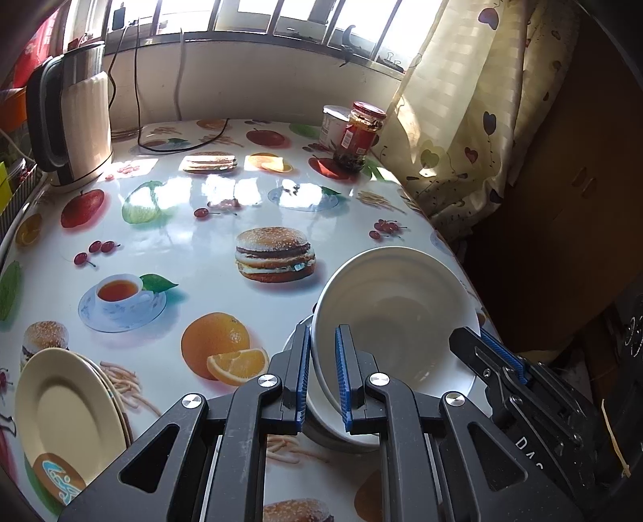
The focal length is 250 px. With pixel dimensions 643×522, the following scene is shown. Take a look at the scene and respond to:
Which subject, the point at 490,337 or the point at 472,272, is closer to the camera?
the point at 490,337

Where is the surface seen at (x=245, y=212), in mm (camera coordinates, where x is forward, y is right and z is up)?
(307, -97, 75)

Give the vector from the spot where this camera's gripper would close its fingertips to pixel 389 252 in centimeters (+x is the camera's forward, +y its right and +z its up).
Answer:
(2.1, 4.4, 4.6)

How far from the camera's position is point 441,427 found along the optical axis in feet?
0.198

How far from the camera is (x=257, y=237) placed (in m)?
0.289

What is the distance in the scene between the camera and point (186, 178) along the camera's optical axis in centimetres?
31.4

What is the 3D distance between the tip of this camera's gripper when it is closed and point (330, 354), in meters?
0.013

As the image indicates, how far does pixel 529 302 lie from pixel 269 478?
1.067 m

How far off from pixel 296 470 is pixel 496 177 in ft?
2.294

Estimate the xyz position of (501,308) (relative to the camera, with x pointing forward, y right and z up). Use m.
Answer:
(0.832, 0.771, -0.163)

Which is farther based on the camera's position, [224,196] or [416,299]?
[224,196]

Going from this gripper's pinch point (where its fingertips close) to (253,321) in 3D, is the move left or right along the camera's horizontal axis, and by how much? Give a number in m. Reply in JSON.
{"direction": "left", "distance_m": 0.063}

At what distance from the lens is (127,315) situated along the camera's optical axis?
18.2cm

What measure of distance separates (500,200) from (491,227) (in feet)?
1.211

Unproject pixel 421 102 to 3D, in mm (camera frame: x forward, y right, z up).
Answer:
(465, 249, 409)

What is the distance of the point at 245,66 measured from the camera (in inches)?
16.04

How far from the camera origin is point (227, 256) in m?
0.259

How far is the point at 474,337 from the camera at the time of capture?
4.98 inches

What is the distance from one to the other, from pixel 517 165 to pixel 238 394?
3.634 feet

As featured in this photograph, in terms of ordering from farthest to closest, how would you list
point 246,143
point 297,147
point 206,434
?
point 297,147
point 246,143
point 206,434

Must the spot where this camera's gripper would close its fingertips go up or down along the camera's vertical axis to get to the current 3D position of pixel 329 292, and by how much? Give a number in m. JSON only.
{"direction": "up", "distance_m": 0.022}

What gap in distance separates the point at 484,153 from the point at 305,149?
1.637ft

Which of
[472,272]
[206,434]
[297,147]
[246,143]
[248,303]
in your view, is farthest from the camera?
[472,272]

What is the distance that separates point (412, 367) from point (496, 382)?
7.3 centimetres

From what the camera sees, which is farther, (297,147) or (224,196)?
(297,147)

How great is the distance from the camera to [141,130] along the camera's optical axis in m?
0.370

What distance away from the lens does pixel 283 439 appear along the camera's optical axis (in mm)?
169
